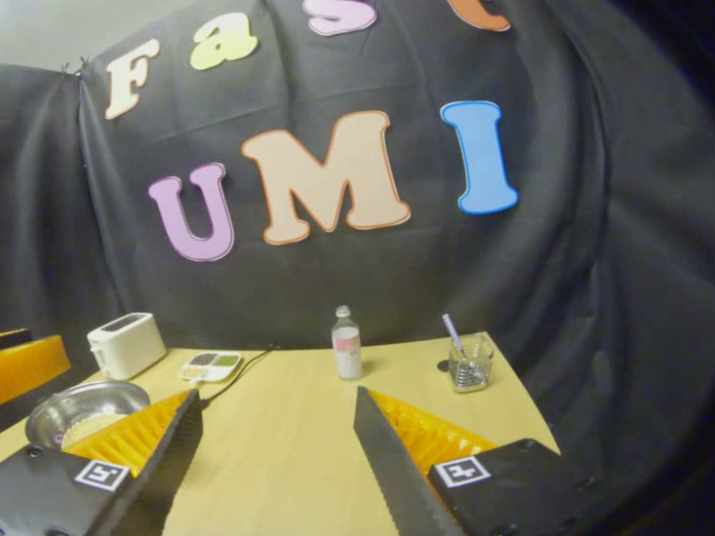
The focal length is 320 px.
Q1. What is the distance between the surface at (257, 314) and the surface at (337, 467), measured point to point in m?
A1. 0.568 m

Q2. hey which is further back, the surface at (444, 403) or the surface at (337, 467)
A2. the surface at (444, 403)

Q3. Kindly provide the distance between the surface at (261, 363) and the surface at (444, 403). Report lengths in m.
A3. 0.487 m

Q4. distance camera the surface at (267, 42)
Report lengths in m.
A4. 0.642 m

